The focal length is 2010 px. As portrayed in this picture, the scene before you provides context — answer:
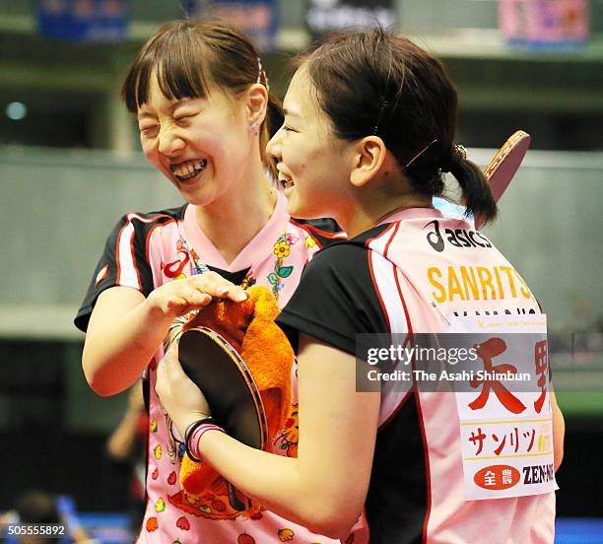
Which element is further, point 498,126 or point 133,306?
point 498,126

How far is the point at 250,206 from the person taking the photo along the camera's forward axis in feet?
10.0

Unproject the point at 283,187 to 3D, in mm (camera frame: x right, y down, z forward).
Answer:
(-26, -118, 2814)

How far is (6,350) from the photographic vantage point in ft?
48.2

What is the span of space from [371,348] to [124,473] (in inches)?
446

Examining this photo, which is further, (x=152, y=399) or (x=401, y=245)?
(x=152, y=399)

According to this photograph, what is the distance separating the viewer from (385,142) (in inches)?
89.7

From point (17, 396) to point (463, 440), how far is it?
1274 cm

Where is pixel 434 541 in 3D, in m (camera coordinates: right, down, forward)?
(0.14, 0.28, 2.11)

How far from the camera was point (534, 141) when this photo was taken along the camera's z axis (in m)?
19.2

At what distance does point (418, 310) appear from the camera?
213 centimetres

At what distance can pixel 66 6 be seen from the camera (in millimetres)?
15836

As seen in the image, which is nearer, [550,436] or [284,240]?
[550,436]

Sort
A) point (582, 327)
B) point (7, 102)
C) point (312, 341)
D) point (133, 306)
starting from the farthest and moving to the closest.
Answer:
point (7, 102) > point (582, 327) > point (133, 306) > point (312, 341)

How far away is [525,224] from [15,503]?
12.6 ft

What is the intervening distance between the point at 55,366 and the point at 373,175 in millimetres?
12774

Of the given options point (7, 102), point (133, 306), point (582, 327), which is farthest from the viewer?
point (7, 102)

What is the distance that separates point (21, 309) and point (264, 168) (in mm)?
10670

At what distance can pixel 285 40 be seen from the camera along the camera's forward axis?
17.0 meters

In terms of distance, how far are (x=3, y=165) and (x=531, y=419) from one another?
1145 cm

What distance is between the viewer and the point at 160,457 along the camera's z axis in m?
2.93

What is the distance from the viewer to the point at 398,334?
2.12 meters

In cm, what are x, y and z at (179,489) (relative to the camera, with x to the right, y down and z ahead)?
(-17, 31, 287)
